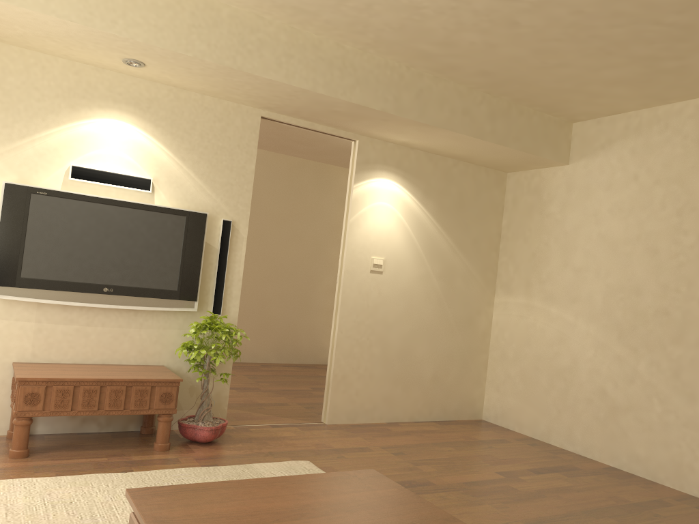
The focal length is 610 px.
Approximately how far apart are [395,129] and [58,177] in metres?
2.63

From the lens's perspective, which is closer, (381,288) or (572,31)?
(572,31)

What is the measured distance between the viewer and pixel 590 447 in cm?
519

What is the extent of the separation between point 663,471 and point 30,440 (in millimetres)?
4585

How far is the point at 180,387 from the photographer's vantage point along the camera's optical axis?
4675 mm

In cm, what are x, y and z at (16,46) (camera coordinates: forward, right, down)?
(404, -222, -144)

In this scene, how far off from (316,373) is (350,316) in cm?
289

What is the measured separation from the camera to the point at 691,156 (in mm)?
4718

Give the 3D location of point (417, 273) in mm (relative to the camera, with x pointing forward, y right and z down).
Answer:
(5817, 653, 108)

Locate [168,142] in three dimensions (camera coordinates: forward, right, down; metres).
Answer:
(4.57, -1.37, -0.90)

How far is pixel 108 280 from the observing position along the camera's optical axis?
168 inches

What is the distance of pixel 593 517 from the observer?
12.3ft

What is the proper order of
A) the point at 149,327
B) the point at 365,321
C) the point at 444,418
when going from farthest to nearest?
the point at 444,418, the point at 365,321, the point at 149,327

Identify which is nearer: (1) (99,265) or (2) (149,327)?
(1) (99,265)

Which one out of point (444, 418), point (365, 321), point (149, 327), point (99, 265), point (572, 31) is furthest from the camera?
point (444, 418)

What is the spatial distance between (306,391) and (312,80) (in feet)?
12.2

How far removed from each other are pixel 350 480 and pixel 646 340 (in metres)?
3.39

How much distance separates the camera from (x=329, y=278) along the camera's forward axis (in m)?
9.04

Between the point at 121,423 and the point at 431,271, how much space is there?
308cm

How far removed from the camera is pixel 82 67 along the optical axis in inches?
167

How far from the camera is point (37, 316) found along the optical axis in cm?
415

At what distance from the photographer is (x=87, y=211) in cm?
419

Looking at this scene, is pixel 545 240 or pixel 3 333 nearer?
pixel 3 333
